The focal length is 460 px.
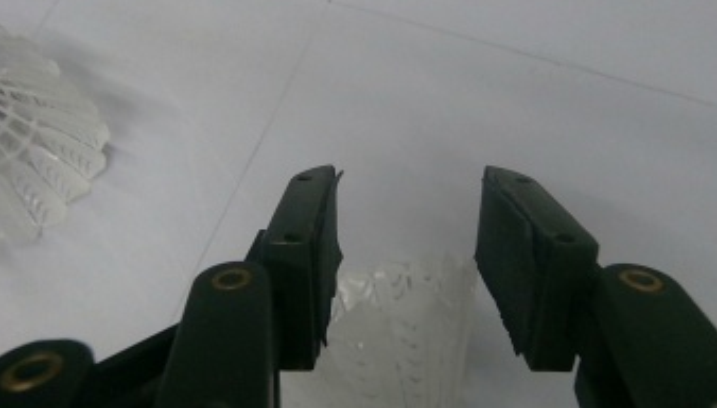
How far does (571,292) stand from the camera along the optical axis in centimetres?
7.3

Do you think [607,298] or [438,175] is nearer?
[607,298]

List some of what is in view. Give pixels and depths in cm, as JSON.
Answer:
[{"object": "white plastic shuttlecock", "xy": [401, 362], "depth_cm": 13.0}]

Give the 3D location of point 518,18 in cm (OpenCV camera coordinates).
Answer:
(5.9, -6.9, 16.6)

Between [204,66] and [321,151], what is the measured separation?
62 millimetres

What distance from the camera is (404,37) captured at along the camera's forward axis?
172mm

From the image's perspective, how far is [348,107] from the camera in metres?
0.168

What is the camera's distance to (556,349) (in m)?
0.075

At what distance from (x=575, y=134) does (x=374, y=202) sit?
7.1 cm

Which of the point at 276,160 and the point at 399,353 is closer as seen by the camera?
the point at 399,353

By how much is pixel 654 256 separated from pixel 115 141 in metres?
0.193

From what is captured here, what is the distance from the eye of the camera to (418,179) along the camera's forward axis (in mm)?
156

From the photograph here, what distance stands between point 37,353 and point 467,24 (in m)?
0.161

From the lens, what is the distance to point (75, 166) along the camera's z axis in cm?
17.9

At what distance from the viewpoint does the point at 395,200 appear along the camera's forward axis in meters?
0.156

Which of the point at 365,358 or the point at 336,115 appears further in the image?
the point at 336,115

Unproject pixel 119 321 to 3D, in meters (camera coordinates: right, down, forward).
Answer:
(-0.081, 0.040, 0.160)

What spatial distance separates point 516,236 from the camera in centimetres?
8.3
